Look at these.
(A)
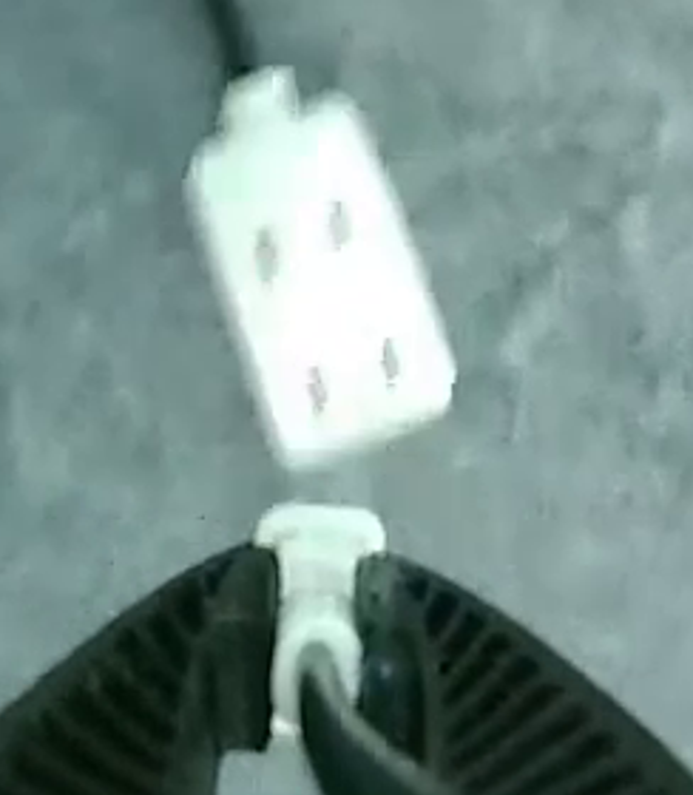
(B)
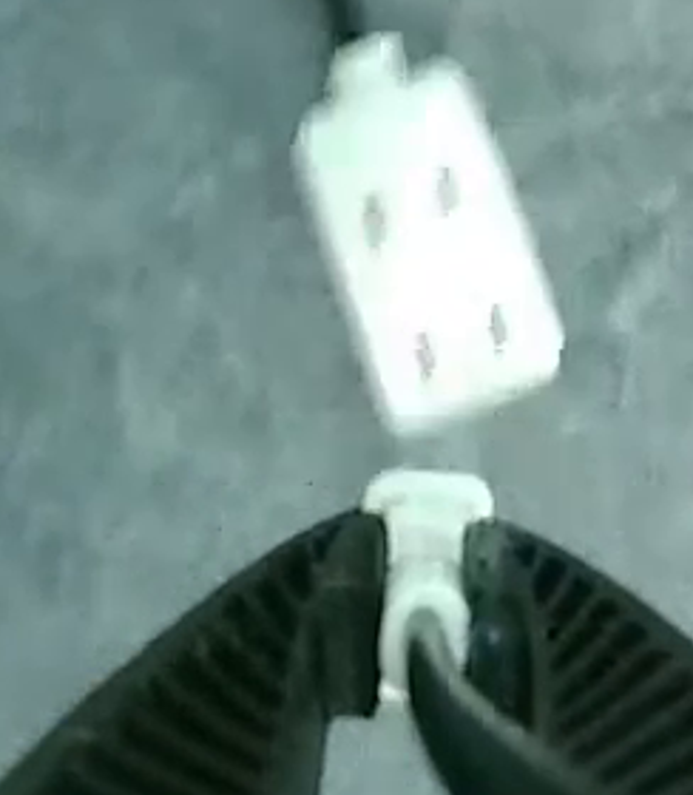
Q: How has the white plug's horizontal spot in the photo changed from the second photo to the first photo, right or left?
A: left
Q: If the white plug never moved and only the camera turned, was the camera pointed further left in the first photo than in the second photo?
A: no
